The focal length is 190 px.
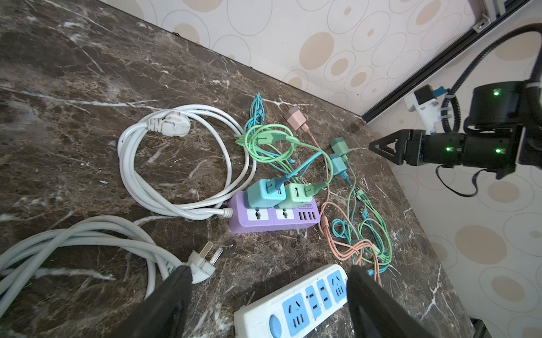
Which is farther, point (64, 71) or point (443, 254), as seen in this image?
point (443, 254)

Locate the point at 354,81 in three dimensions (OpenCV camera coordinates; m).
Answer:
(0.310, -0.295, 0.682)

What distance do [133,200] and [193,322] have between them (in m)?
0.14

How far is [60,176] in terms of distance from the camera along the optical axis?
0.20 m

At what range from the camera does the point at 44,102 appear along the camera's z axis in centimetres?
21.7

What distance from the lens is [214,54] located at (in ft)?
1.43

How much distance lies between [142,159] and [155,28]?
27.8 centimetres

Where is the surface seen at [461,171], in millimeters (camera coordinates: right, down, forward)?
(624, 9, 611)

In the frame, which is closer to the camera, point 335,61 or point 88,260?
point 88,260

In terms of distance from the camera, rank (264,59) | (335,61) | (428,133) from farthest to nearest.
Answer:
(335,61) → (264,59) → (428,133)

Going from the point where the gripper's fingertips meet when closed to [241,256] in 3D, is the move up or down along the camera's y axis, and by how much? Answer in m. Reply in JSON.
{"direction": "down", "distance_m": 0.062}

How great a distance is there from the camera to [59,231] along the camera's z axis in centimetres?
16.4

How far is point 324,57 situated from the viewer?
1.889 feet

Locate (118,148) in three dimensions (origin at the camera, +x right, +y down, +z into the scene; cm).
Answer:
(-18.1, -2.3, 23.0)

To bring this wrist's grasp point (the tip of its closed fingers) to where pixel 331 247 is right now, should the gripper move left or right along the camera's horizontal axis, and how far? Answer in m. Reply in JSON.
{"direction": "right", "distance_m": 0.109}

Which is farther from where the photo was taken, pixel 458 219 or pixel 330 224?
pixel 458 219

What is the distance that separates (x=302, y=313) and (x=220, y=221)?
0.499ft

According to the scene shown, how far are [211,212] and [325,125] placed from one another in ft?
1.48

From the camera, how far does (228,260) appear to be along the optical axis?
9.76 inches

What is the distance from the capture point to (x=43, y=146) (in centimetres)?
19.9

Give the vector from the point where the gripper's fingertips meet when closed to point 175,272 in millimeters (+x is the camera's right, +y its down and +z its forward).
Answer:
(-41, -7, -9)

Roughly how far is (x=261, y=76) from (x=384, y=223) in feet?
1.60

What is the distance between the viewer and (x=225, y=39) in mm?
465

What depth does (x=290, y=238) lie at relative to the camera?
31.7 cm

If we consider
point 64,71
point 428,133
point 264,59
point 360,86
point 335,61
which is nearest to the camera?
point 64,71

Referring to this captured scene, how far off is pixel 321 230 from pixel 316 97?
1.456ft

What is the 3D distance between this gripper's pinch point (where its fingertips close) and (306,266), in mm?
245
